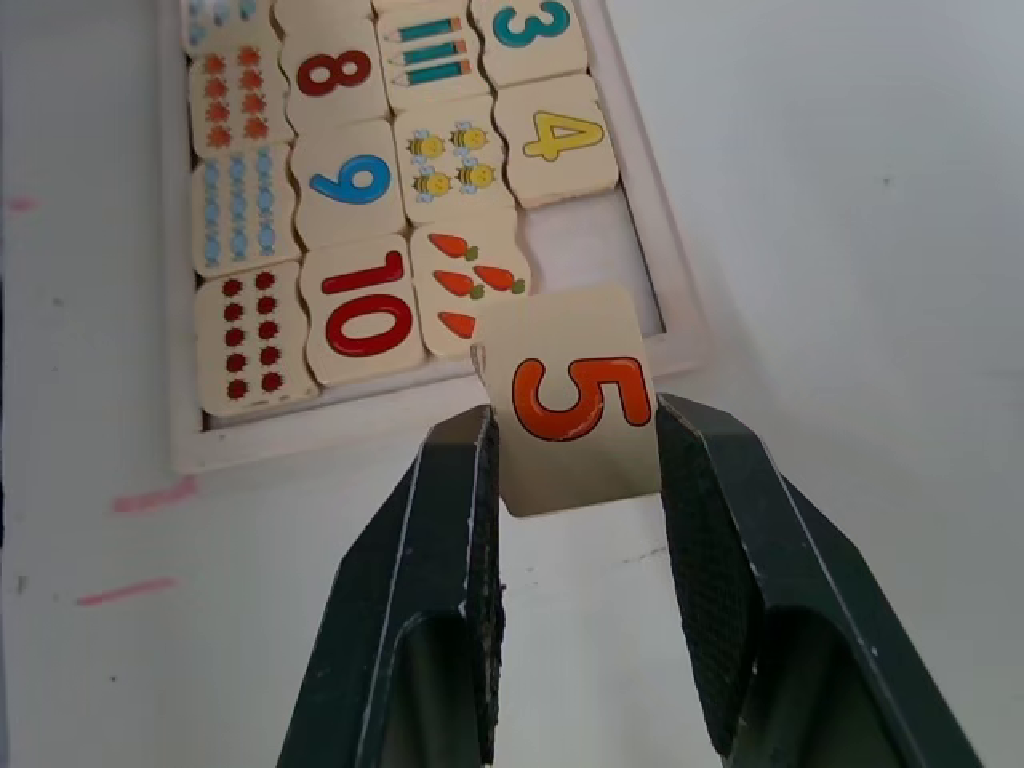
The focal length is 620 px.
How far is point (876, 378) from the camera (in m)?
0.143
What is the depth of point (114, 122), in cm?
18.0
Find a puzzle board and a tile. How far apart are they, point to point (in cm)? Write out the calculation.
Puzzle board: at (436, 160), depth ≈ 16.3 cm
Tile: at (357, 287), depth ≈ 15.5 cm
Gap across the image ≈ 3.9 cm
Depth gap = 16.3 − 15.5 = 0.8 cm
Straight-line distance = √(gap across the image² + depth gap²) = √(3.9² + 0.8²) = 4.0 cm
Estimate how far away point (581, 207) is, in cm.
15.9
